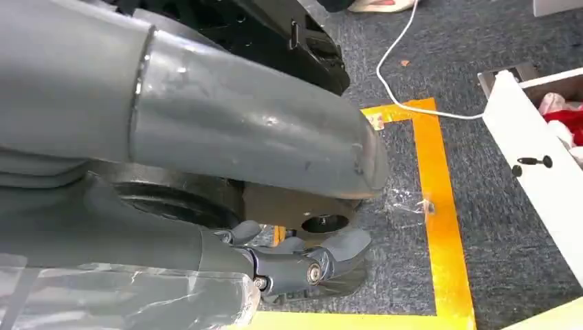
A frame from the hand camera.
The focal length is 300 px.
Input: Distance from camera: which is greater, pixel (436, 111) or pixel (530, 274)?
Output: pixel (436, 111)
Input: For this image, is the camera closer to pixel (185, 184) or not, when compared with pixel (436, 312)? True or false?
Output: true
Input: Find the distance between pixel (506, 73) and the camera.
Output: 23.9 inches
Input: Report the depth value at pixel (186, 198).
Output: 6.1 inches
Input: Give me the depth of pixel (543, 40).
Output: 32.2 inches
